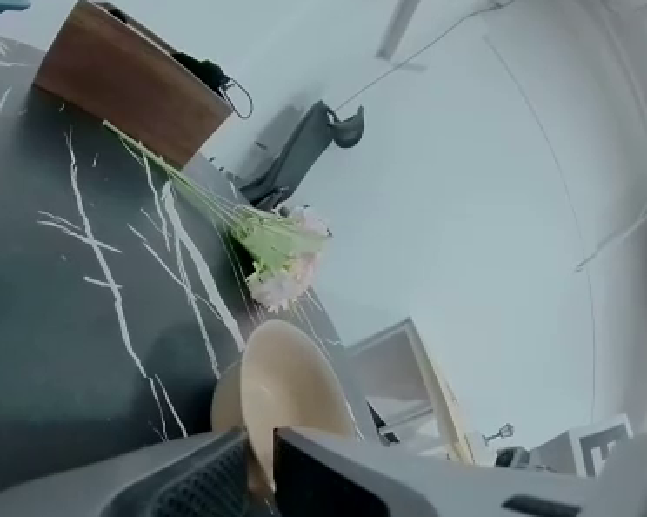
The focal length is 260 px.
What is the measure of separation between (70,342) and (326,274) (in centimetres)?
168.7

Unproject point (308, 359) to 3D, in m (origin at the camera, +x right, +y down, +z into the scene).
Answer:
(-0.008, 0.070, 0.174)

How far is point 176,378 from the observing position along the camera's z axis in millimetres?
124

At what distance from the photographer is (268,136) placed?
3.927 ft

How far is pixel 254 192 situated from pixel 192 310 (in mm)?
1051

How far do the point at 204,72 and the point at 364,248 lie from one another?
4.919 ft

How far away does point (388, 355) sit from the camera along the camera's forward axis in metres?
1.924

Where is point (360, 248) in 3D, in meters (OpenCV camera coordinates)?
(0.236, -0.067, 1.703)

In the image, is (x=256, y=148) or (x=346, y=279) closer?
(x=256, y=148)

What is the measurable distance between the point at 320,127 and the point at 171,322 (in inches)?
49.07

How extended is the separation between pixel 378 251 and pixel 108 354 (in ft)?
5.510

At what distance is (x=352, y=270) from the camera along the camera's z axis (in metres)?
1.751

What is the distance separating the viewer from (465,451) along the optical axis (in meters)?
0.920

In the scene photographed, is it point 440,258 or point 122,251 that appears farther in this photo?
point 440,258

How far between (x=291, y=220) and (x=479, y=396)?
260.2 centimetres

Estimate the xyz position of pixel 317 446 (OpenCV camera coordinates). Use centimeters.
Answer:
(0.1, 6.6, 8.0)

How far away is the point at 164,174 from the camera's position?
249mm

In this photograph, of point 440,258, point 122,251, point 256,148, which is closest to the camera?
point 122,251

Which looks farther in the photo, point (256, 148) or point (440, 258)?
point (440, 258)

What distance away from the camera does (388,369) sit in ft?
6.468

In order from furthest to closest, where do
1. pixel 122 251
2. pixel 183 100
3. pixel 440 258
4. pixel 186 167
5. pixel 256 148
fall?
pixel 440 258 > pixel 256 148 > pixel 186 167 > pixel 183 100 > pixel 122 251

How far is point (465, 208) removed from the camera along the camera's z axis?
1.625 meters

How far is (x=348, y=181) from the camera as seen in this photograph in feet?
5.178
